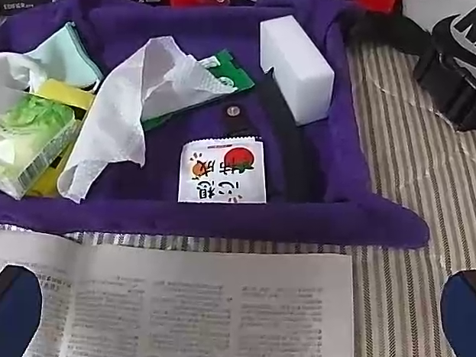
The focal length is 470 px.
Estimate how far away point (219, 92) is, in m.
0.386
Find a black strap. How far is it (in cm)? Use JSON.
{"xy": [463, 101], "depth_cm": 36.9}
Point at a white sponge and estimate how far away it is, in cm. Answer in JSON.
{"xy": [302, 73], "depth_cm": 34.4}
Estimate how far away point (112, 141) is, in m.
0.316
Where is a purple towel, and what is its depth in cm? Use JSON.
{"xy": [127, 204], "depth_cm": 30.9}
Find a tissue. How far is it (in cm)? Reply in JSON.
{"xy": [157, 80], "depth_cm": 37.1}
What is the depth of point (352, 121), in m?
0.347
